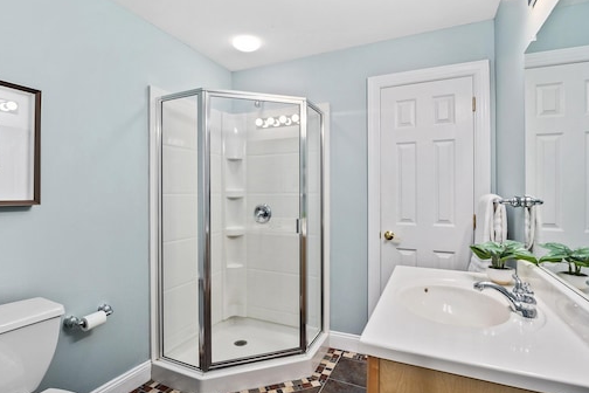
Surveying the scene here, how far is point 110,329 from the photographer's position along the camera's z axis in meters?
1.76

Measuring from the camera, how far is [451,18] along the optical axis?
205cm

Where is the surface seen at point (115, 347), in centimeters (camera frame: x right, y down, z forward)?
(-104, 88, 178)

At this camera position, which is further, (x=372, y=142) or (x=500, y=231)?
(x=372, y=142)

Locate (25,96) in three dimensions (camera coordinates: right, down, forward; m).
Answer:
(-1.21, -0.45, 1.37)

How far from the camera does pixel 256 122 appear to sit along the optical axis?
7.75ft

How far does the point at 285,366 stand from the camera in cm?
197

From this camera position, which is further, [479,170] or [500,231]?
[479,170]

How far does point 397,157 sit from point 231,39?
4.80ft

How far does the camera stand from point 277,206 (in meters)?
2.36

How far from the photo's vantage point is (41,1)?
1.44 metres

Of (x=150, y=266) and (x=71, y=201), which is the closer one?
(x=71, y=201)

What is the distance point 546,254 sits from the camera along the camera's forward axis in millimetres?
1188

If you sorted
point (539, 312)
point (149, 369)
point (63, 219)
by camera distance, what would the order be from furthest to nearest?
point (149, 369)
point (63, 219)
point (539, 312)

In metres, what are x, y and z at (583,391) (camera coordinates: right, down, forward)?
(0.63, 0.43, 0.71)

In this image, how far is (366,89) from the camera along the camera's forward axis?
2.36 meters

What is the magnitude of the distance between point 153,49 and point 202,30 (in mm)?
358

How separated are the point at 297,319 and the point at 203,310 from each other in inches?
27.5

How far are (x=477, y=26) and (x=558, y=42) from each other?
1.17m

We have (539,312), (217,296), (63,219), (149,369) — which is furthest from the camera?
(217,296)

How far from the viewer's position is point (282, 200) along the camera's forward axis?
2.34m

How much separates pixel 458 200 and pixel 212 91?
173 cm

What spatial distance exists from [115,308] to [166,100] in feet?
4.29
